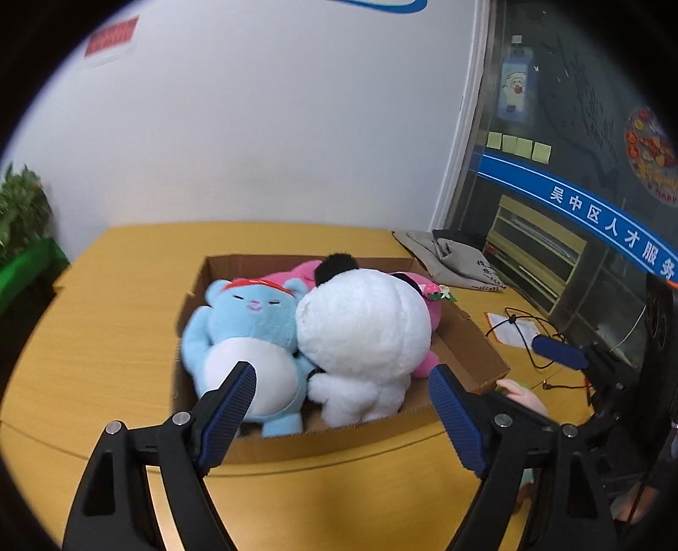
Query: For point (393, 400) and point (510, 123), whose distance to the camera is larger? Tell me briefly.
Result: Farther: point (510, 123)
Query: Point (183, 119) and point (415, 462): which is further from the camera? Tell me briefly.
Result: Point (183, 119), by depth.
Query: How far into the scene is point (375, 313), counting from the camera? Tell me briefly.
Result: The depth is 0.248 meters.
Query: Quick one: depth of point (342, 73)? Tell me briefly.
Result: The depth is 0.621 meters.
